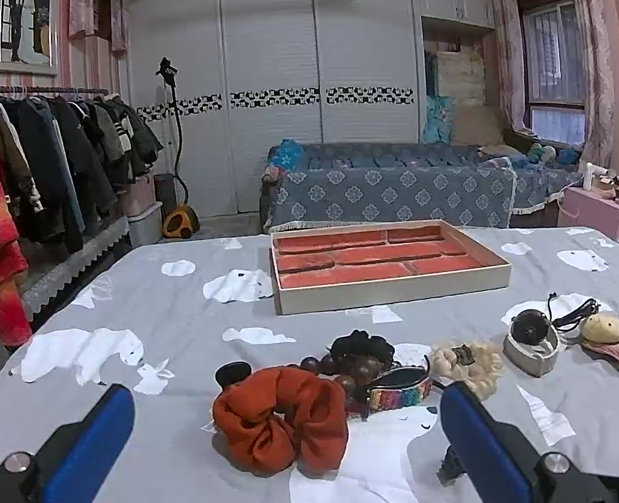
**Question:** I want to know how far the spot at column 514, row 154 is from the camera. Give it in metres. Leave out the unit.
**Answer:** 3.010

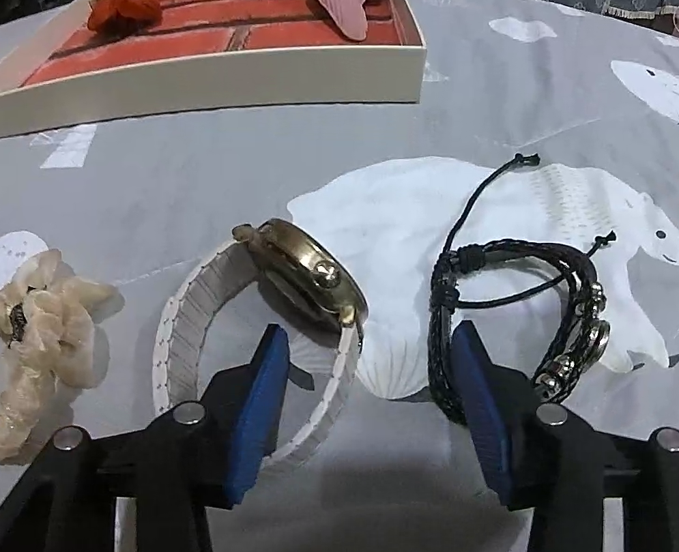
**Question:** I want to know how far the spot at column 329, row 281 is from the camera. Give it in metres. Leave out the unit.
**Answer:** 0.109

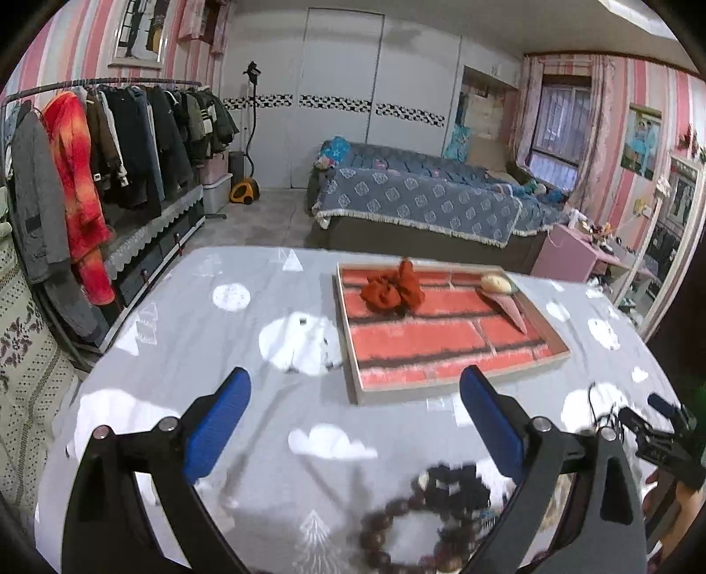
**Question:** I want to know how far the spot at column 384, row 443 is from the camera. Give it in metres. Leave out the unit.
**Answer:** 0.231

